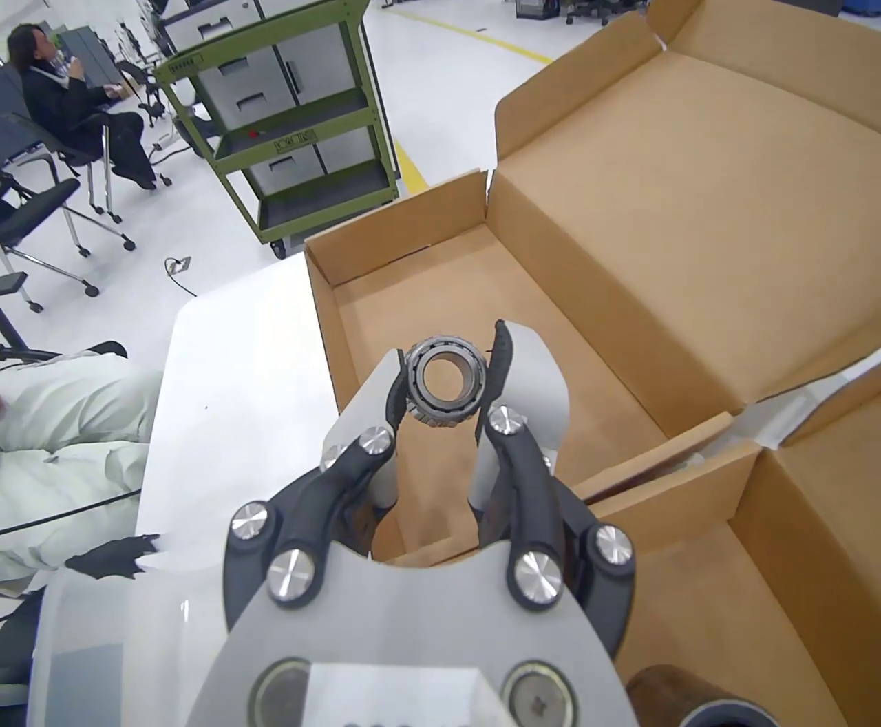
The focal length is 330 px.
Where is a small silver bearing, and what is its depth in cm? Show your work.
Location: (432, 409)
Edge pixels: (446, 336), (446, 426)
Span in pixels = 426 - 336 = 90 px
True span: about 3.4 cm
Distance = focal length * true span / span in pixels = 330 * 3.4 / 90 = 12.5 cm
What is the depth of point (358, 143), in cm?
146.7
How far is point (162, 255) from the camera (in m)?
1.741
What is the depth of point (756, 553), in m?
0.163
